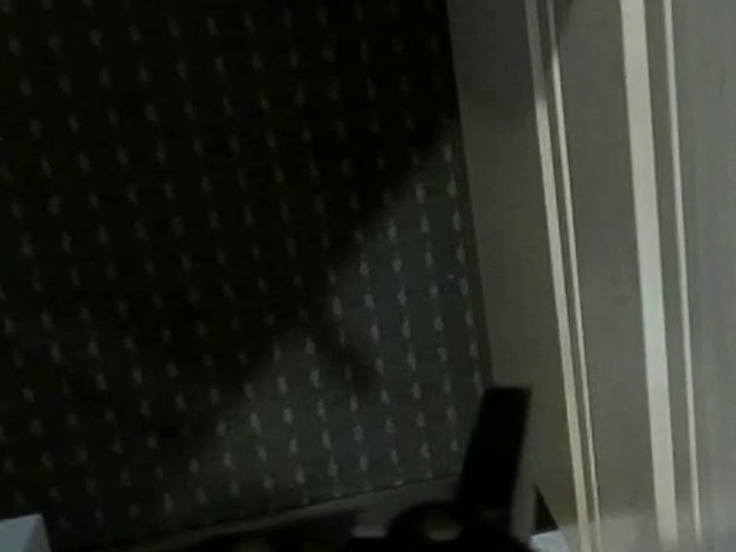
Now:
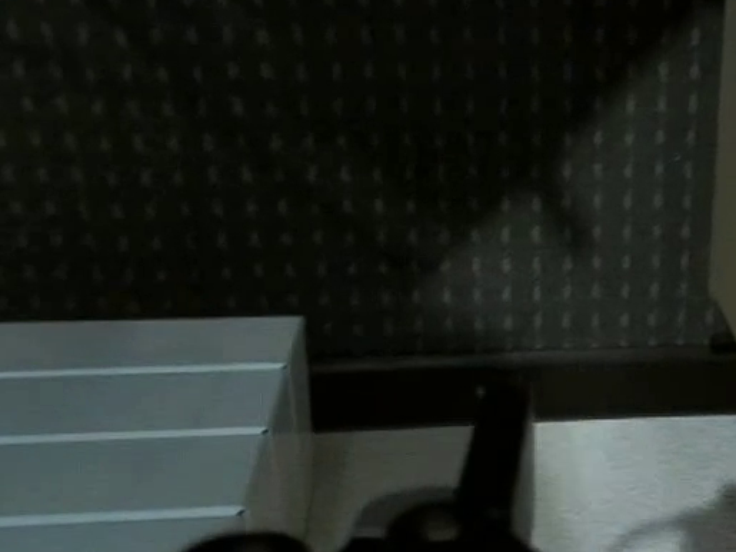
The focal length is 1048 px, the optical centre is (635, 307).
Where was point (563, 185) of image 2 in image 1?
[336, 321]
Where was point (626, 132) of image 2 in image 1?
[393, 259]
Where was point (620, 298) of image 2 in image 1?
[419, 429]
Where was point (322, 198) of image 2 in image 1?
[71, 377]
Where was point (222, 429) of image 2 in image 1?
out of view
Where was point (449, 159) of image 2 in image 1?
[207, 315]
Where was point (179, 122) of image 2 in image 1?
out of view
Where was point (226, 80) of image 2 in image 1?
out of view
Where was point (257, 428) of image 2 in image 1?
out of view
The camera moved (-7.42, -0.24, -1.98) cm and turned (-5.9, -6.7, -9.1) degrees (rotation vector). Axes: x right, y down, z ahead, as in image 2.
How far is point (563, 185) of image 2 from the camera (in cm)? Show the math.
Same point in image 1: (336, 321)
Lens distortion: small
Corrected for the turn = (336, 321) rotated by (5.9, 6.7, 9.1) degrees = (473, 177)
Disparity in x = 473 − 563 = -90 px
Pixels from centre = 473 − 635 = -162 px
Depth = (focal length × move right − pixels from centre × move ahead) ÷ disparity = (1048 × (-7.42) − (-162) × (-1.98)) ÷ (-90) = (-7776.16 − 320.76) ÷ (-90) = -8096.92 ÷ (-90) = 90.0 cm
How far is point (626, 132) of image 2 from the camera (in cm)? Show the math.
Same point in image 1: (393, 259)
Lens distortion: small
Corrected for the turn = (393, 259) rotated by (5.9, 6.7, 9.1) degrees = (536, 124)
Disparity in x = 536 − 626 = -90 px
Pixels from centre = 536 − 635 = -99 px
Depth = (focal length × move right − pixels from centre × move ahead) ÷ disparity = (1048 × (-7.42) − (-99) × (-1.98)) ÷ (-90) = (-7776.16 − 196.02) ÷ (-90) = -7972.18 ÷ (-90) = 88.6 cm
